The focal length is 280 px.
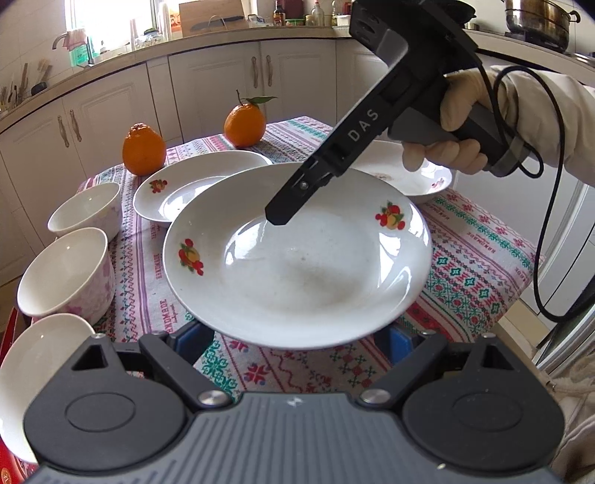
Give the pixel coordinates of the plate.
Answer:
(297,256)

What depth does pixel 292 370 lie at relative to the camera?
171 millimetres

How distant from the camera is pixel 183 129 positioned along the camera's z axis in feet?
3.324

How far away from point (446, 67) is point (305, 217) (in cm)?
16.2

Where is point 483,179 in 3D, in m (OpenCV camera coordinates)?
(0.599, -0.224, 0.711)

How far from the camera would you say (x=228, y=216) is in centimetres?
21.6

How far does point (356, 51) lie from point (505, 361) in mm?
1277

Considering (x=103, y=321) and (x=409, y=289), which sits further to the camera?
(x=103, y=321)

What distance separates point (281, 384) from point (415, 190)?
11.37 inches

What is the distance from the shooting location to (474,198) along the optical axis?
0.772 m

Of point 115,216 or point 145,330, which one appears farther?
point 115,216

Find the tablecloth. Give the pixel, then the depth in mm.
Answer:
(479, 261), 236 mm

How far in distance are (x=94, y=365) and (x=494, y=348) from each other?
141mm

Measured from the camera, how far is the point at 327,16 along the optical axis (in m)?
1.085

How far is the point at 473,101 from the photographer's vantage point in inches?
5.87

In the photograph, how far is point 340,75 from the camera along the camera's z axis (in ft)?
3.694

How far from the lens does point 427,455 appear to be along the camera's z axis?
3.9 centimetres

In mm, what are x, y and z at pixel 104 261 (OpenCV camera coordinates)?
(-155, 9, 187)

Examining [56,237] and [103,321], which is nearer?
[103,321]
